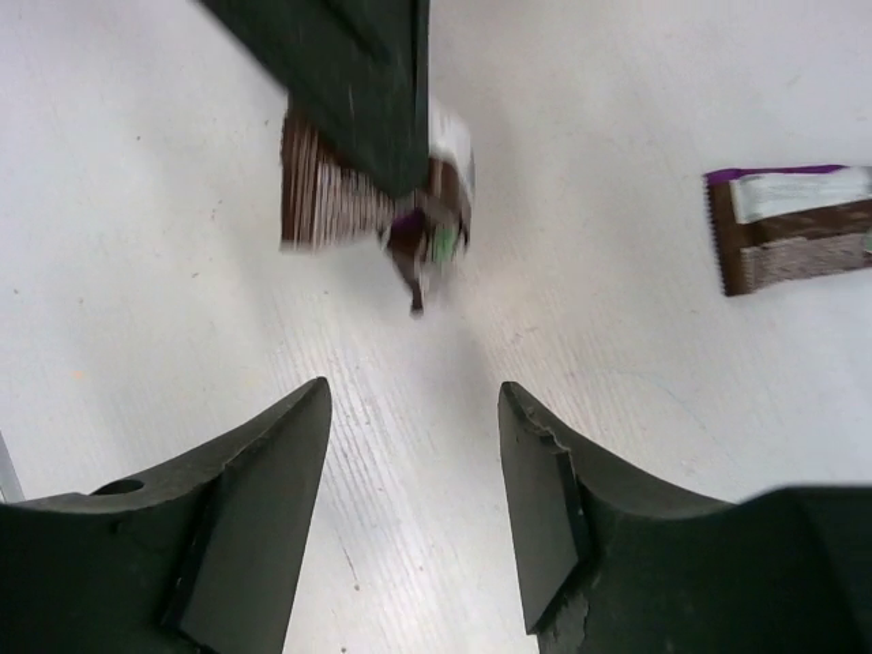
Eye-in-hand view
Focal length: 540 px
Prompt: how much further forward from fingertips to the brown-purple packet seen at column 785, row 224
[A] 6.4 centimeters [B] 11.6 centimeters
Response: [B] 11.6 centimeters

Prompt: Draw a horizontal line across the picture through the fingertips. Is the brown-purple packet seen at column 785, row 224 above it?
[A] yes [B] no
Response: [A] yes

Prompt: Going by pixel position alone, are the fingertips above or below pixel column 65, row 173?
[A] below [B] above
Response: [A] below

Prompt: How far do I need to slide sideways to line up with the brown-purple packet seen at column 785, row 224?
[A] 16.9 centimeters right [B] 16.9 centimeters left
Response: [A] 16.9 centimeters right

